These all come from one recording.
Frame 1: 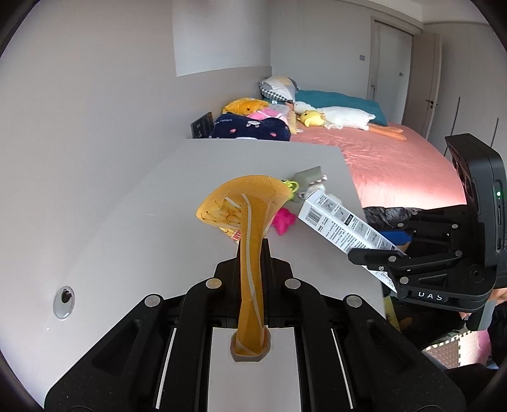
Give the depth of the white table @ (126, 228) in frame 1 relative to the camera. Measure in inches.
Approx. 11.9 inches

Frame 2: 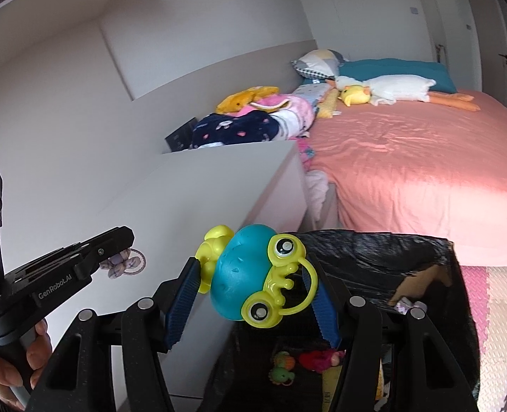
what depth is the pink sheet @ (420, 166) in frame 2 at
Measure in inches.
Approx. 24.9 inches

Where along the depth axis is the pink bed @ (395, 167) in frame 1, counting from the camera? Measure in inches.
Approx. 39.6 inches

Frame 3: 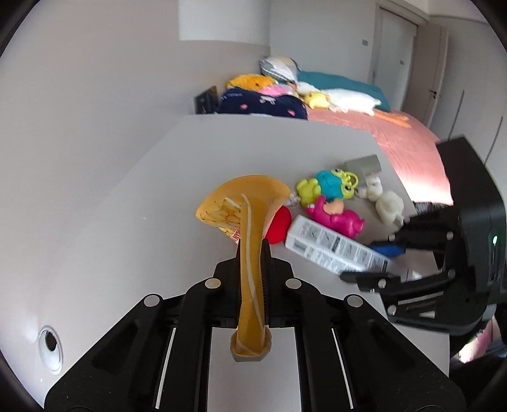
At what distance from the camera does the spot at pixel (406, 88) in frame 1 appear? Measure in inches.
Approx. 107.2 inches

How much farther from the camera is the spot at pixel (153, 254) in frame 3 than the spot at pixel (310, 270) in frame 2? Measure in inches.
4.0 inches

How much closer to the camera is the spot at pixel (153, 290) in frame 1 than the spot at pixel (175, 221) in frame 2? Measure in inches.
5.2 inches

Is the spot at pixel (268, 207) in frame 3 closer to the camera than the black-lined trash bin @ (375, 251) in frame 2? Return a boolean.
True

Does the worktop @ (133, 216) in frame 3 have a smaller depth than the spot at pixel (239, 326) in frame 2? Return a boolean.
True

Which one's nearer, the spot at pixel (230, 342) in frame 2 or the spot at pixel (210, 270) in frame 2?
The spot at pixel (210, 270) in frame 2

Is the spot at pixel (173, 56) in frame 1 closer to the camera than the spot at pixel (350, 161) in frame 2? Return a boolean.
True

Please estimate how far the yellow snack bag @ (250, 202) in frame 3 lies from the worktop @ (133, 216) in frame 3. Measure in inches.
Approx. 8.3 inches

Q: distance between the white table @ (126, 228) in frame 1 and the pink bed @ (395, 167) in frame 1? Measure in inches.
Approx. 53.6 inches

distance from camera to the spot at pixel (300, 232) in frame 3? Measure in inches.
Approx. 7.2 inches

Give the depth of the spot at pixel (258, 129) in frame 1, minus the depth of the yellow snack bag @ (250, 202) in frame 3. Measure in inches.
22.0 inches

